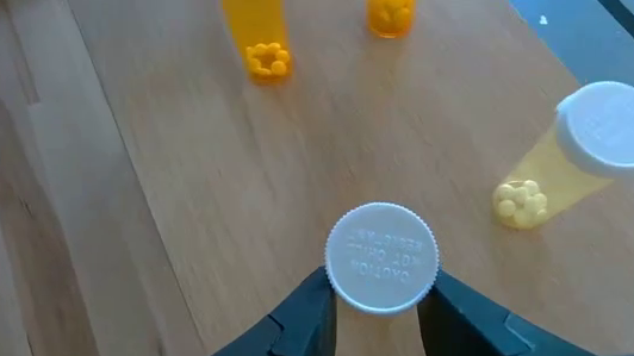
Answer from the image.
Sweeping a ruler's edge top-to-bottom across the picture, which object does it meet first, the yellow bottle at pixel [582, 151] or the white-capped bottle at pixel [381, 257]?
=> The yellow bottle.
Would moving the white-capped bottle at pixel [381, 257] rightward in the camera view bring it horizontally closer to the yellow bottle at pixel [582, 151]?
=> Yes.
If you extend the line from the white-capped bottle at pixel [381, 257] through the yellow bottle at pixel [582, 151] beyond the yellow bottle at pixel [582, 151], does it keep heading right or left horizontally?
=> Right.
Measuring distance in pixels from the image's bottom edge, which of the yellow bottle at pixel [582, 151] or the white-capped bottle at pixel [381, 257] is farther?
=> The yellow bottle.
